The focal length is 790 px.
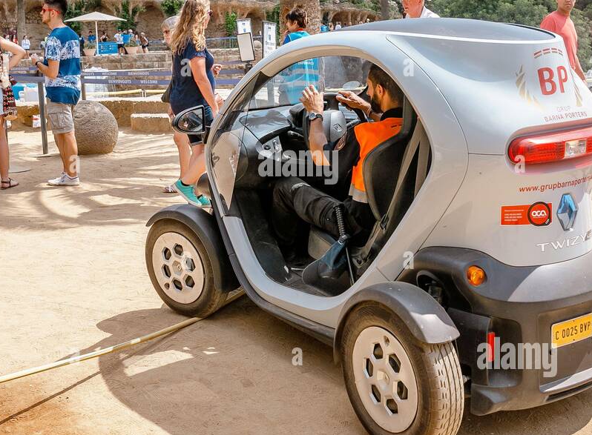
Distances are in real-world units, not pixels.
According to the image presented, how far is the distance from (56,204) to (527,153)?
610 centimetres

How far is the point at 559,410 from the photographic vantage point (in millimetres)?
3647

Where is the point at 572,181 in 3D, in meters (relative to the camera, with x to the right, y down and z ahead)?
(1.13, -0.15, 3.24)

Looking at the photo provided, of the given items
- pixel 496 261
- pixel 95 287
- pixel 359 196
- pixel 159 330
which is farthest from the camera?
pixel 95 287

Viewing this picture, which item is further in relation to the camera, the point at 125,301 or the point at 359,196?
the point at 125,301

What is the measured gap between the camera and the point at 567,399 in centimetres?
376

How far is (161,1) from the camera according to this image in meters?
59.1

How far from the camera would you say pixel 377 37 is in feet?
11.6

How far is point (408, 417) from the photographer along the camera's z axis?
3151 millimetres

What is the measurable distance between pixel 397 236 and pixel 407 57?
762 mm

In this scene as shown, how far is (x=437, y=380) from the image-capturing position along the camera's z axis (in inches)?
119

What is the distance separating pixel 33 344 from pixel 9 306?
767 mm

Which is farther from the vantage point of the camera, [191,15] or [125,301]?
[191,15]

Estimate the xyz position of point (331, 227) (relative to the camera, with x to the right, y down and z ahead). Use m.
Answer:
(0.18, 0.05, 4.14)

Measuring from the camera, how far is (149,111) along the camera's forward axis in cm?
1576

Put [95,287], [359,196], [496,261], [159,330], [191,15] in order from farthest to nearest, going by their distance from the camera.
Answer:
[191,15], [95,287], [159,330], [359,196], [496,261]

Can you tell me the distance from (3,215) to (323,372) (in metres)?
4.83

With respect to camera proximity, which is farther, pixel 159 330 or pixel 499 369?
pixel 159 330

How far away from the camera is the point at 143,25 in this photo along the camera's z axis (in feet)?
206

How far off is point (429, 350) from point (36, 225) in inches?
207

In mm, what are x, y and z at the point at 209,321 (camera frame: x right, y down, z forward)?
(-521, 625, 4795)

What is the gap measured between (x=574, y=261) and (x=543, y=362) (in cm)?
45

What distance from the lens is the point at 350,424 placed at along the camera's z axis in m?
3.55
